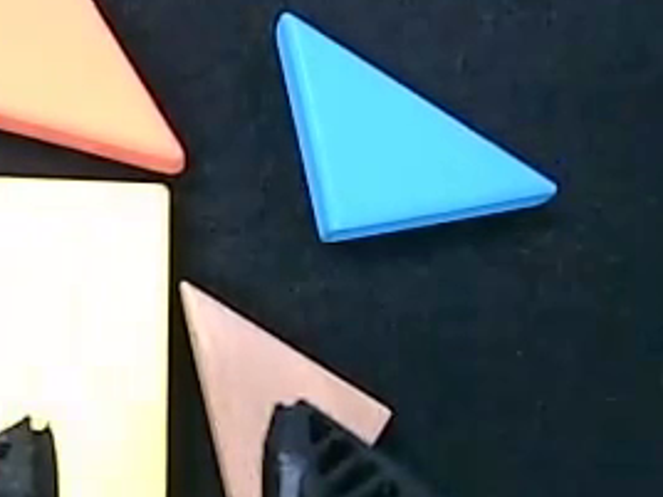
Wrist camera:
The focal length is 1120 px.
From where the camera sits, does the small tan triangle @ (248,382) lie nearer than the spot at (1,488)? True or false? False.
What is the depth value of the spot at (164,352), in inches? About 6.2 inches.
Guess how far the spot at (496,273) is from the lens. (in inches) About 6.9 inches.
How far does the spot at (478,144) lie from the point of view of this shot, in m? About 0.170 metres.
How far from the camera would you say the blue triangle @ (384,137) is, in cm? About 16.8 centimetres.
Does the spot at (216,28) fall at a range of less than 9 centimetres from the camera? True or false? False.
